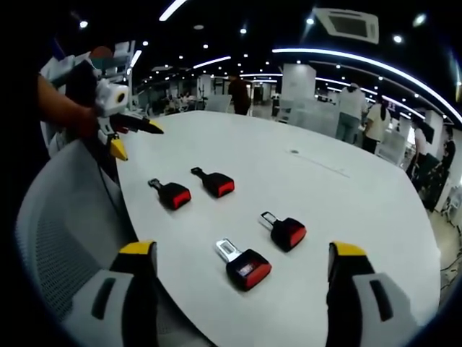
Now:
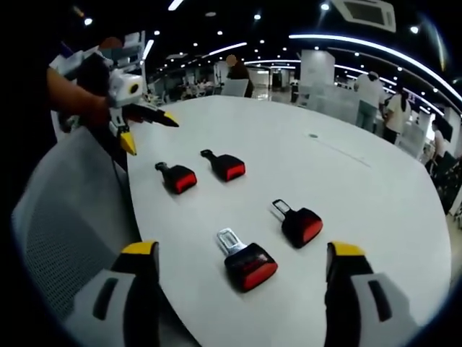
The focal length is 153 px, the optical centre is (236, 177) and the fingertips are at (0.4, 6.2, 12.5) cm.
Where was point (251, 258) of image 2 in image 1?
[249, 261]
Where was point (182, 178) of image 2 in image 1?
[177, 195]
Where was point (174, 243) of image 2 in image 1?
[176, 253]
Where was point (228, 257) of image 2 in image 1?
[228, 263]
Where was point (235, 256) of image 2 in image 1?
[235, 261]
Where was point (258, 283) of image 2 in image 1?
[256, 282]
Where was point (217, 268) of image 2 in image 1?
[219, 272]
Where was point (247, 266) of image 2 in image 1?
[246, 268]
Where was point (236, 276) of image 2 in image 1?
[237, 277]
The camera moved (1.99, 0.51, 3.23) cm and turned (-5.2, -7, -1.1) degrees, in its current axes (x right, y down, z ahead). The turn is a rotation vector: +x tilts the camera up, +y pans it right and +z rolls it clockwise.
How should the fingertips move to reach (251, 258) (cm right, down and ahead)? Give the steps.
Same point in image 1: (249, 261)
Lens distortion: too large to triangulate
Estimated depth ≈ 15.1 cm
Right of the camera ≈ 1.7 cm
Down from the camera ≈ 9.0 cm
From the fingertips = (right, down, depth) - fingertips = (1.7, 9.0, 15.1) - (0.4, 6.2, 12.5) = (1.3, 2.8, 2.6) cm
Is that point where the fingertips would close? no
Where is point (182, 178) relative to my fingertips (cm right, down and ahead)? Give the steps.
Same point in image 1: (177, 195)
Lens distortion: too large to triangulate
Estimated depth ≈ 27.1 cm
Right of the camera ≈ -10.0 cm
Down from the camera ≈ 0.2 cm
From the fingertips = (right, down, depth) - fingertips = (-10.0, 0.2, 27.1) - (0.4, 6.2, 12.5) = (-10.4, -6.0, 14.6) cm
Is that point where the fingertips would close? no
